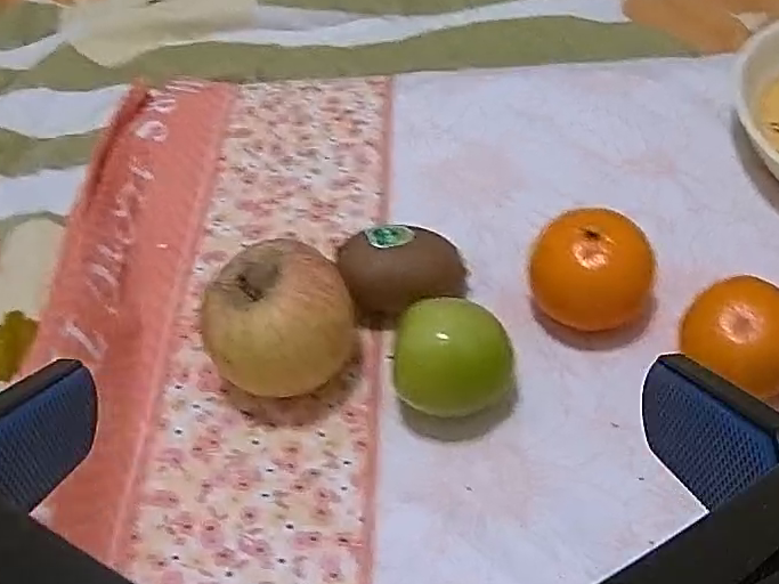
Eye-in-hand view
Prompt: The green apple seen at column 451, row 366 narrower than 0.8 inches?
Response: no

Prompt: On the screen, to get to the kiwi, which vertical direction does the green apple need to take?
Response: up

